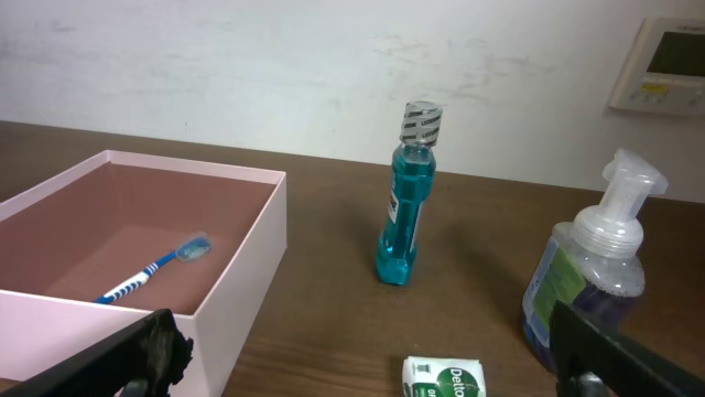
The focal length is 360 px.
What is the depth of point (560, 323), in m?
0.083
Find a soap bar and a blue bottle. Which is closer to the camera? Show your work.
Soap bar: at (434, 376), depth ≈ 24.1 cm
Blue bottle: at (412, 159), depth ≈ 29.9 cm
Comparison: 24.1 < 29.9
Closer: soap bar
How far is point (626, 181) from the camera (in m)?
0.239
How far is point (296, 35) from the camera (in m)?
0.545
